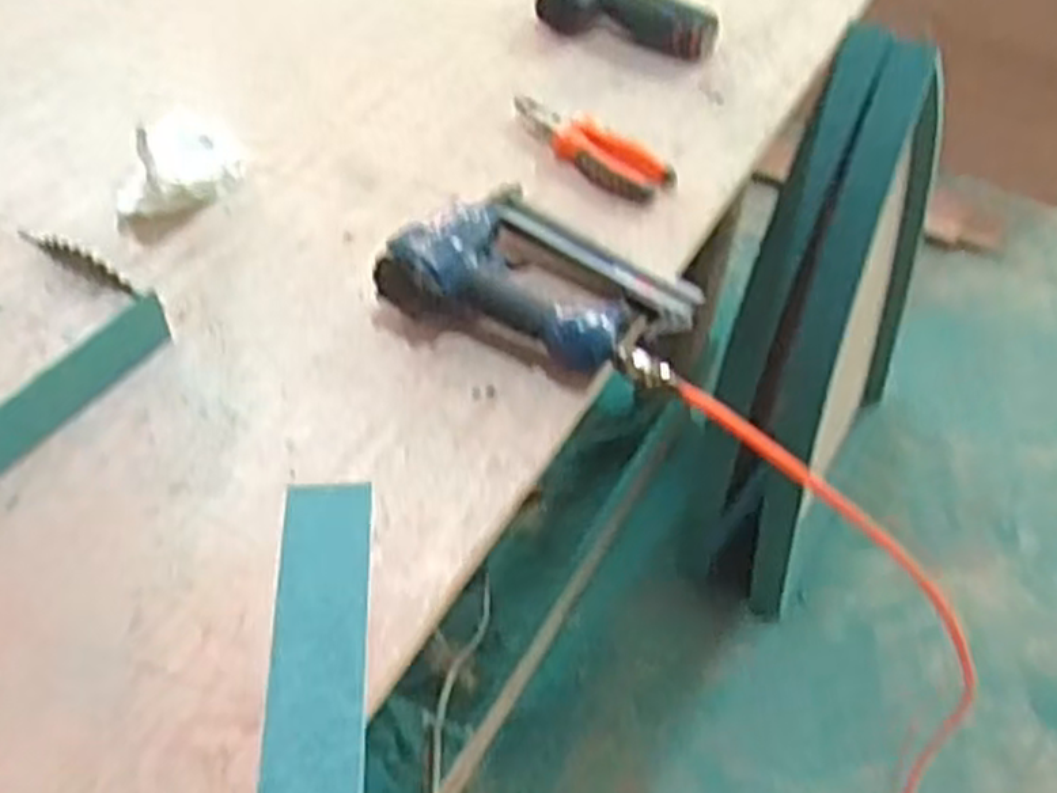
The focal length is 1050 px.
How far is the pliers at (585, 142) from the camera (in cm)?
99.1
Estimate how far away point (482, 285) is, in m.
0.830
